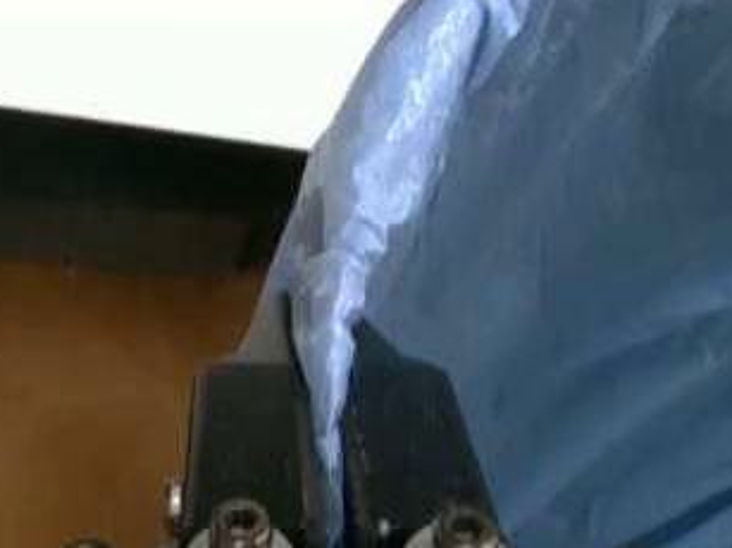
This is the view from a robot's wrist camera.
From the viewpoint of this photo, the spot at pixel x=458, y=508 is 0.092 m away.
Along the camera's viewing axis, the spot at pixel x=201, y=339 is 1.203 m out.
Of the blue bag at x=633, y=244 and the spot at pixel x=540, y=89, the one farther from the camera is the blue bag at x=633, y=244.
When the spot at pixel x=499, y=125 and the spot at pixel x=590, y=244 are compared by distance to the camera, the closer is the spot at pixel x=499, y=125.
A straight line from the spot at pixel x=544, y=377 to the spot at pixel x=201, y=339 would be 1.019 m long.
The spot at pixel x=544, y=377 sits 0.235 m from the camera.
